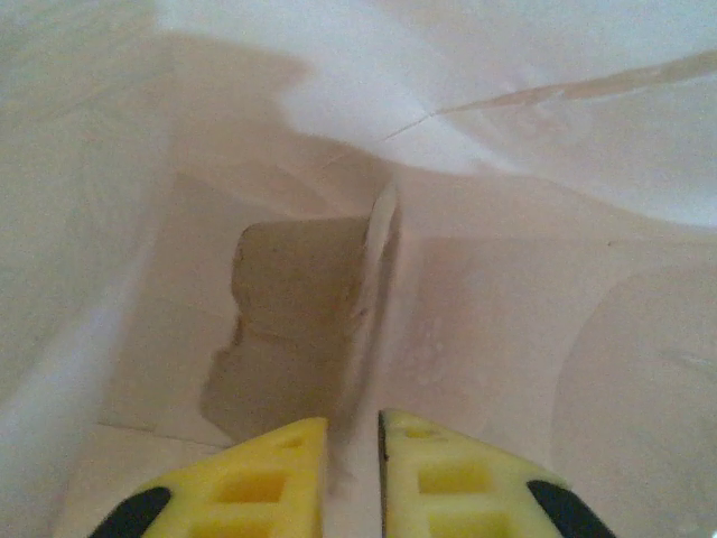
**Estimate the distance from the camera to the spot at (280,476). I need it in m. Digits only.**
0.068

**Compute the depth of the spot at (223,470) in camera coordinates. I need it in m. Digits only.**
0.070

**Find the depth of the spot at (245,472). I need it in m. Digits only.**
0.071

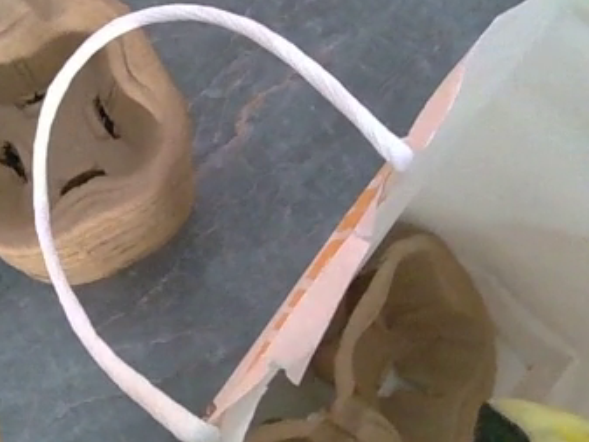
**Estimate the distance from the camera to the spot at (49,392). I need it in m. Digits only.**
0.375

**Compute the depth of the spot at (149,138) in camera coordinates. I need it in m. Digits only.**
0.285

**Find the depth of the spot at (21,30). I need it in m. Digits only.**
0.274

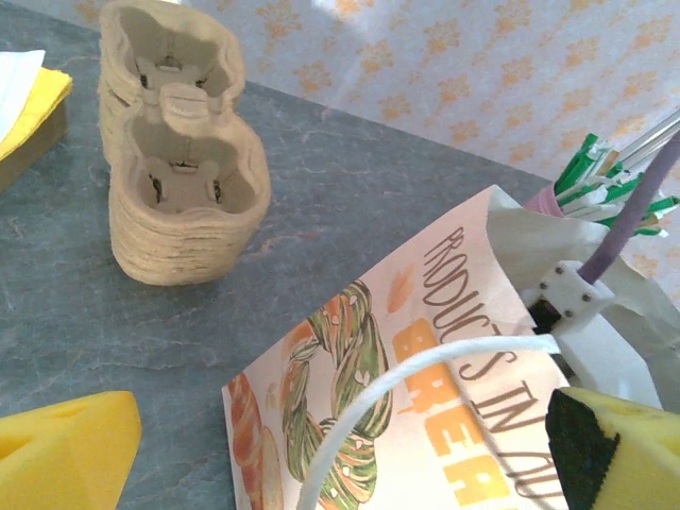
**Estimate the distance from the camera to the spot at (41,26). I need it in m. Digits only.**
0.482

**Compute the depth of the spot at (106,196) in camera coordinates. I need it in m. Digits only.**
0.410

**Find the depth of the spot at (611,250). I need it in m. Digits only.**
0.164

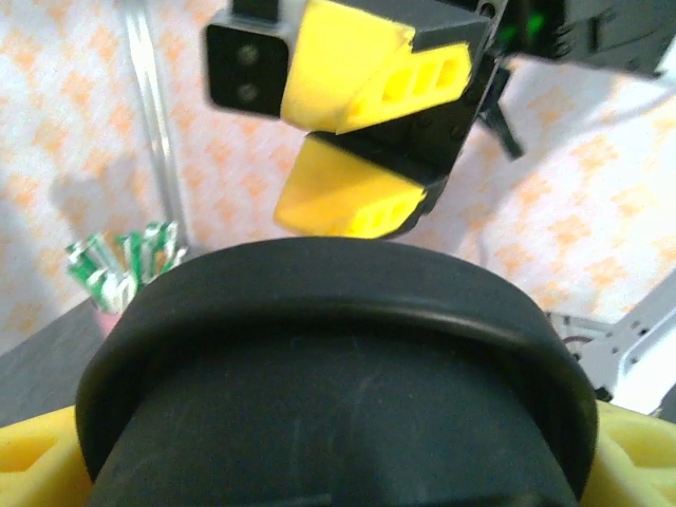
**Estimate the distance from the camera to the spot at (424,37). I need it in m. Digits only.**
0.111

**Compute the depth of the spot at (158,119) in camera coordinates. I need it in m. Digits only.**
0.808

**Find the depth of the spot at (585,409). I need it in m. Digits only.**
0.063

